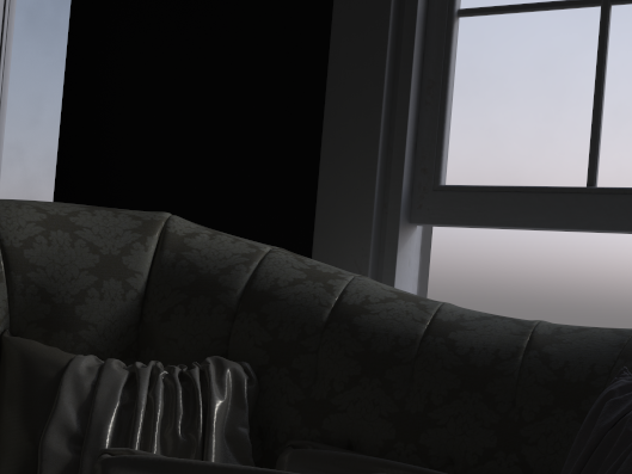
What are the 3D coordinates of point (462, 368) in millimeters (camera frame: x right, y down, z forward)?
(276, 247, 1980)

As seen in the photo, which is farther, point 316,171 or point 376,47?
point 316,171

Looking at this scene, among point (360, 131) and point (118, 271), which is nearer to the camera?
point (118, 271)

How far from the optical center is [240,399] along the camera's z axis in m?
2.04

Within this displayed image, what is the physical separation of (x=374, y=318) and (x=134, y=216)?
615 millimetres

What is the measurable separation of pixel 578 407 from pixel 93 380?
90 cm

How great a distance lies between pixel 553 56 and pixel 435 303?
0.80 metres

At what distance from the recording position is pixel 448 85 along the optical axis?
2.74m

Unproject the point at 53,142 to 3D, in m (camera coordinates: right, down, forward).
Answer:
(-1.00, -0.36, 4.06)

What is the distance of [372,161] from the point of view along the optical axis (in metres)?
2.73

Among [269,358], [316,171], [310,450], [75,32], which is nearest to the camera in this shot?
[310,450]

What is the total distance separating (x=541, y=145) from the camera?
261 cm

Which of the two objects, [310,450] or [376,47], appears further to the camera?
[376,47]

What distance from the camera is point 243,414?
2027 mm

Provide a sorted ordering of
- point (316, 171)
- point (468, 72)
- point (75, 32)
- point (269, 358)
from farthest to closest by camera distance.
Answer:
point (75, 32)
point (316, 171)
point (468, 72)
point (269, 358)

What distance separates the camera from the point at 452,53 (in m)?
2.75

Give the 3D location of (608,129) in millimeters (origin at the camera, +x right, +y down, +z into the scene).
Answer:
(695, -254, 2521)

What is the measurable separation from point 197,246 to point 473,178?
0.77m

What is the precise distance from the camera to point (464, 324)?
2.08 metres

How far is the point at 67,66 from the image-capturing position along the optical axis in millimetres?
3568

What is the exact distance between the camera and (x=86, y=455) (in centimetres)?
186

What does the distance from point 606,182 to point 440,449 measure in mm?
907

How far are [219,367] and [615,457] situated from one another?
841 mm
